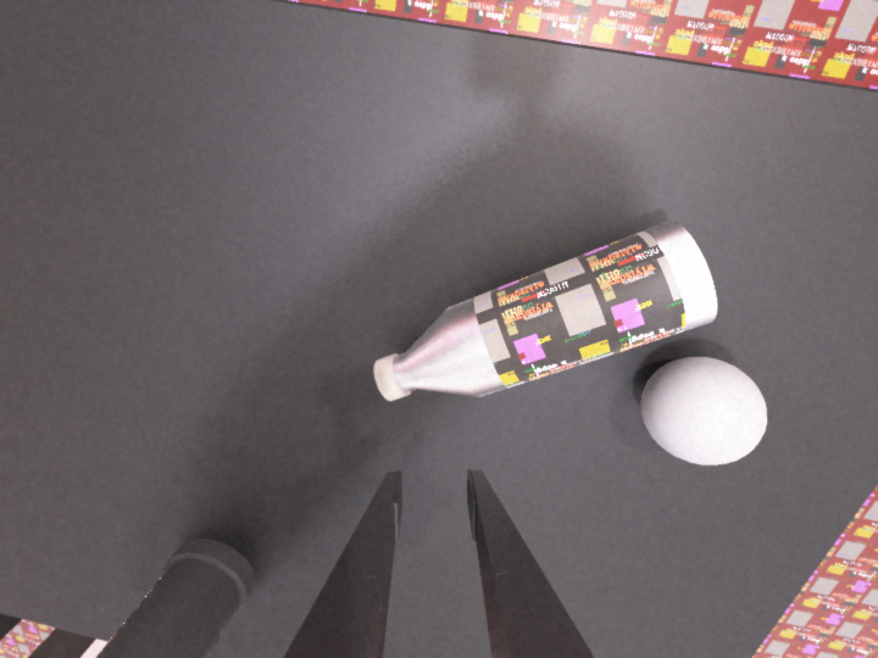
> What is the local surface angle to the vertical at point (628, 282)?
59°
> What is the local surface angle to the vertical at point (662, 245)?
34°
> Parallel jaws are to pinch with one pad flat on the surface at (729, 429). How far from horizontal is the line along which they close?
78°
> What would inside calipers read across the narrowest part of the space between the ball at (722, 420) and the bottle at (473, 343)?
1 inch
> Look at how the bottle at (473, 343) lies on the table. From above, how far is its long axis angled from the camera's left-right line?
25°
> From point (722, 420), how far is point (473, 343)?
6 inches
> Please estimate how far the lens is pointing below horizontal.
68°
